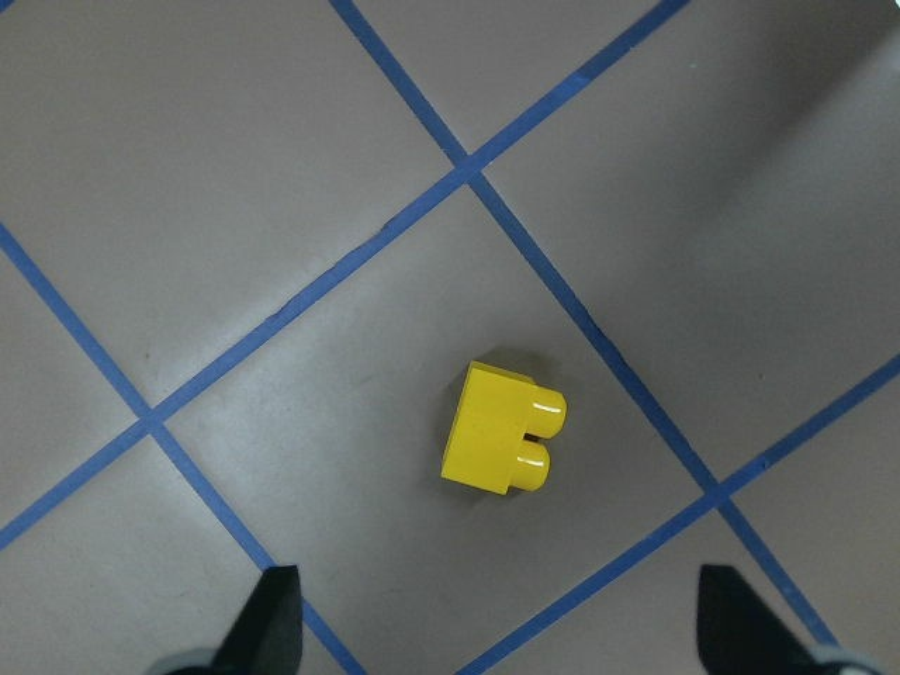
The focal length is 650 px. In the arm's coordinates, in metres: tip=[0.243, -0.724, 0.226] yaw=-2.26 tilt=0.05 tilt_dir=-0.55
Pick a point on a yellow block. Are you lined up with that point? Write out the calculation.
Yellow block: pixel (488, 456)
Spot straight below the gripper: (482, 423)
Error right in the image ≈ 0.002 m
Error up in the image ≈ -0.019 m
Image right, in the arm's axes = (cos(yaw), sin(yaw)) = (cos(-2.26), sin(-2.26)) = (-0.636, -0.772)
Image up, in the arm's axes = (-sin(yaw), cos(yaw)) = (0.772, -0.636)
Move = error right × image right + error up × image up = 0.002 × (-0.636, -0.772) + (-0.019) × (0.772, -0.636) = (-0.016, 0.011) m
Target = tip + move = (0.243, -0.724) + (-0.016, 0.011) = (0.227, -0.713) m
Distance to move = √((-0.016)² + 0.011²) = 0.019 m
Lined up (within 0.02 m)? 0.019 < 0.02, so yes
